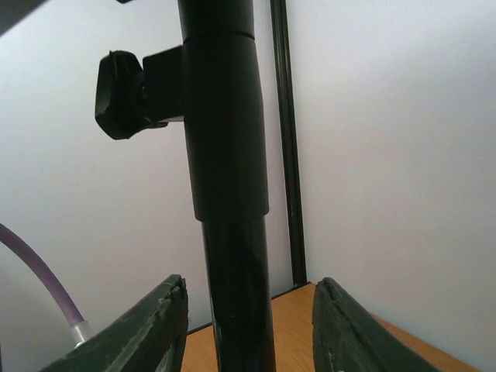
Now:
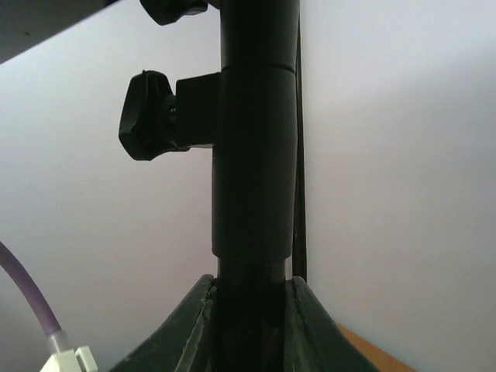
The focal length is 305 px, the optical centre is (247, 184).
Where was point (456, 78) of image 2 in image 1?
[441, 49]
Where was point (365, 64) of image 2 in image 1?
[352, 40]
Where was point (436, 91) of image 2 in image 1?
[422, 63]
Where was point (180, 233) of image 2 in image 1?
[176, 217]
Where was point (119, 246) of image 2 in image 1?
[117, 233]
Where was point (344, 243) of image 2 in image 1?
[337, 220]
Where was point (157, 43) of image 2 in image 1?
[141, 27]
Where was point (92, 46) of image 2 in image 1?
[75, 33]
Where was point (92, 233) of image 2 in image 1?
[89, 221]
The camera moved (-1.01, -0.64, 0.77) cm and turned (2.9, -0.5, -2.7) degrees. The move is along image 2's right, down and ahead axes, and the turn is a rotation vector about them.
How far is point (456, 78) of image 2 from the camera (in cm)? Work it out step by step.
In image 1: (441, 49)
Lens distortion: small
With the camera's turn undone = (441, 49) rotated by (-2.9, 0.5, 2.7) degrees = (447, 75)
Parallax in x = 447 - 456 = -9 px, too small to triangulate
Depth by eye ≈ 46.0 cm
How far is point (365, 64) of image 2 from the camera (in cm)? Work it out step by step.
In image 1: (352, 40)
Lens distortion: small
With the camera's turn undone = (352, 40) rotated by (-2.9, 0.5, 2.7) degrees = (359, 63)
Parallax in x = 359 - 365 = -6 px, too small to triangulate
Depth by eye ≈ 60.5 cm
